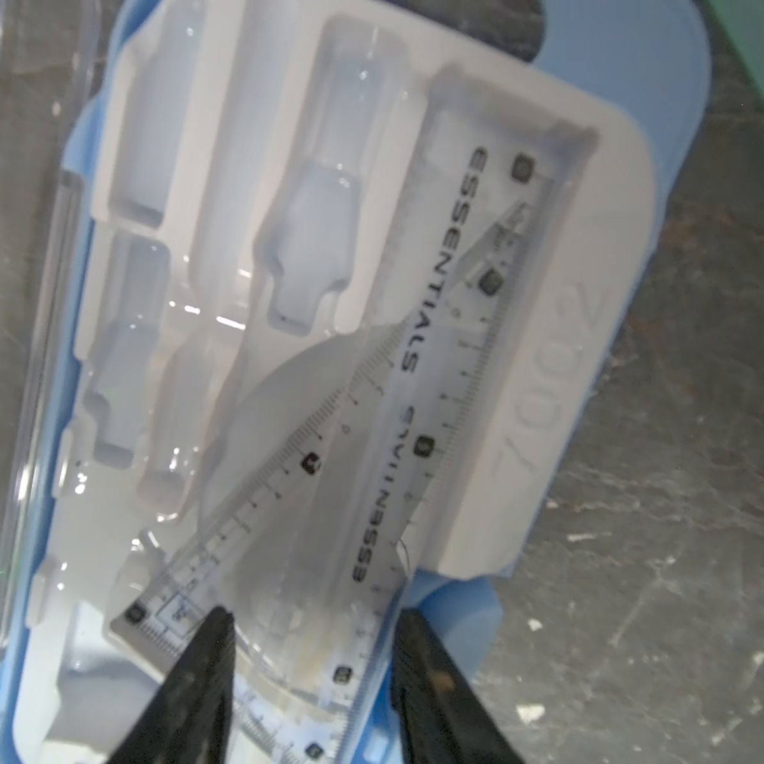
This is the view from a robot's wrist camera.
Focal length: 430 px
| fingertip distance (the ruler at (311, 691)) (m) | 0.020 |
